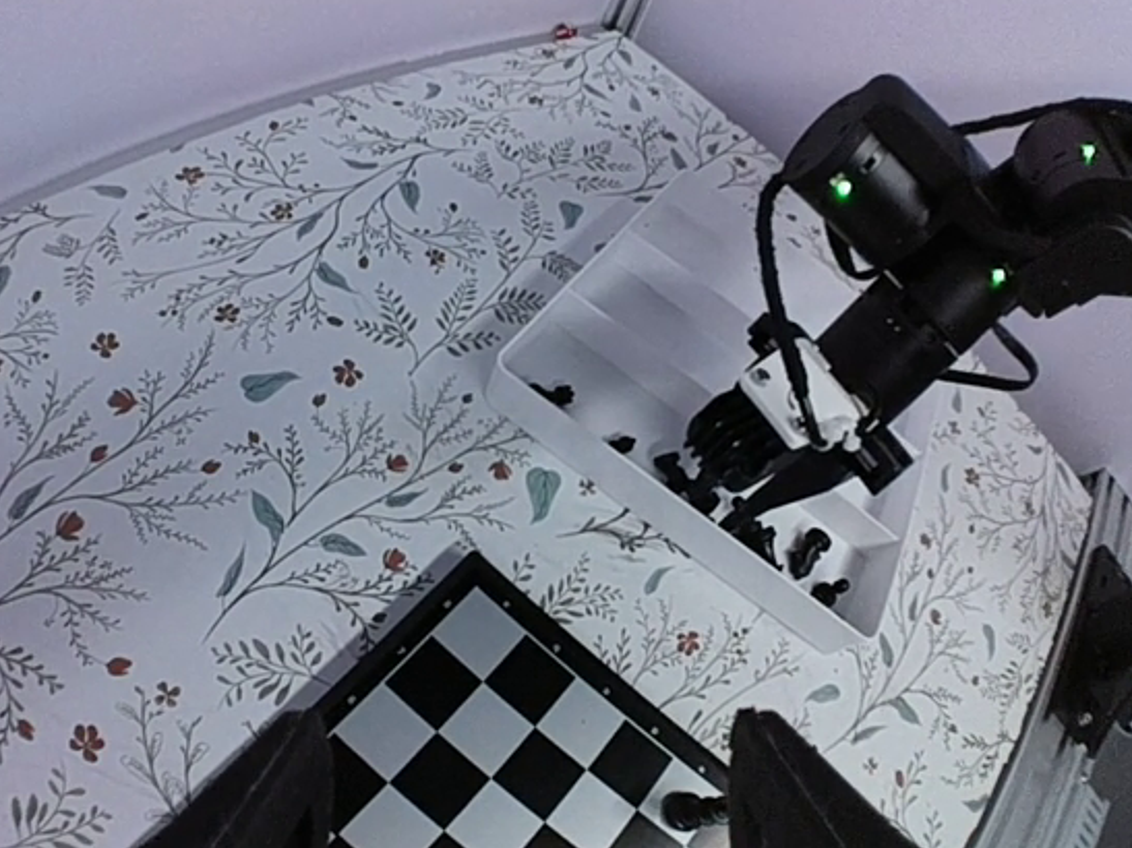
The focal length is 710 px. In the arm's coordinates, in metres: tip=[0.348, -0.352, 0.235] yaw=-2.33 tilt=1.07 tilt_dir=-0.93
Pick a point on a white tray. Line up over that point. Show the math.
White tray: pixel (642, 334)
Spot straight below the gripper: (383, 786)
Offset right in the image ≈ 0.143 m
Offset up in the image ≈ 0.279 m
Image right, in the arm's axes = (cos(yaw), sin(yaw)) = (cos(-2.33), sin(-2.33)) = (-0.688, -0.725)
Image up, in the arm's axes = (-sin(yaw), cos(yaw)) = (0.725, -0.688)
Move = offset right * image right + offset up * image up = 0.143 * (-0.688, -0.725) + 0.279 * (0.725, -0.688) = (0.104, -0.296) m
Goal = tip + move = (0.348, -0.352) + (0.104, -0.296) = (0.452, -0.648) m
Length of the move = sqrt(0.104^2 + (-0.296)^2) = 0.314 m
Lined up before the move (within 0.02 m)? 0.314 >= 0.02, so no
